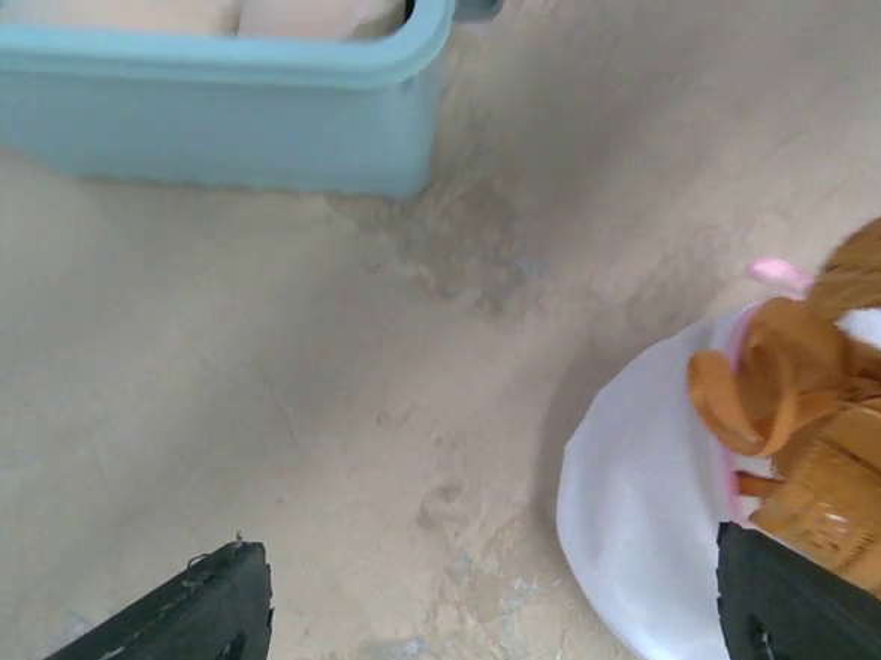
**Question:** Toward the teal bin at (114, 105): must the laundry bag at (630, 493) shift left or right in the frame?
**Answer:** Left

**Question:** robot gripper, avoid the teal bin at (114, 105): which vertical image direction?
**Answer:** Down

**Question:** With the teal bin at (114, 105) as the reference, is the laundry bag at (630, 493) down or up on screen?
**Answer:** Down

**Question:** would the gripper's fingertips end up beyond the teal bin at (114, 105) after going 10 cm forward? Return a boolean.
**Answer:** False

